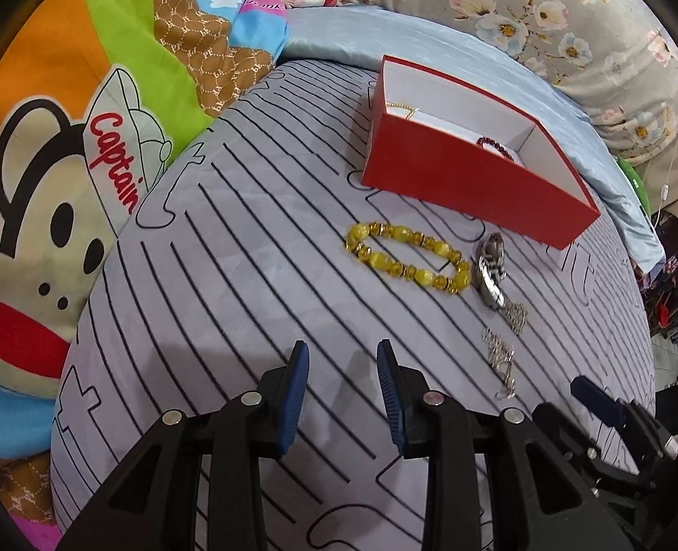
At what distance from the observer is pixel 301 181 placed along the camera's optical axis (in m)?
0.190

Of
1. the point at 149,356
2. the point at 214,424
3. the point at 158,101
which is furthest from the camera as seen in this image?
the point at 158,101

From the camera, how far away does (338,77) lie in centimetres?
30.6

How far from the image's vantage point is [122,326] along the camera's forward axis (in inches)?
4.71

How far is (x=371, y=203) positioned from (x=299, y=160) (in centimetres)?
6.9

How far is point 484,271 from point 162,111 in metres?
0.280

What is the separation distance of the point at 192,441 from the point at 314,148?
0.718ft

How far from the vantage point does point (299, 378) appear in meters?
0.099

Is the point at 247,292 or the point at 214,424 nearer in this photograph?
the point at 214,424

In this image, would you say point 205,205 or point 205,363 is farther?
point 205,205

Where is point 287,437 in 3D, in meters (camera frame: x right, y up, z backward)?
(-0.015, -0.048, -0.069)

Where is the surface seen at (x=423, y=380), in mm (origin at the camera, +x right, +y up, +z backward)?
(30, -38, -89)

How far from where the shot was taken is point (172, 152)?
0.187 metres

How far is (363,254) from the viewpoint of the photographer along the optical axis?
0.166 meters

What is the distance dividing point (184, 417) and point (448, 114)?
38.2 centimetres

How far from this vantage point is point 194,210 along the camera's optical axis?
0.164 m

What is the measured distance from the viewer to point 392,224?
18.5 centimetres

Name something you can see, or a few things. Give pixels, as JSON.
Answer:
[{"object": "yellow bead bracelet", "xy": [407, 259]}]
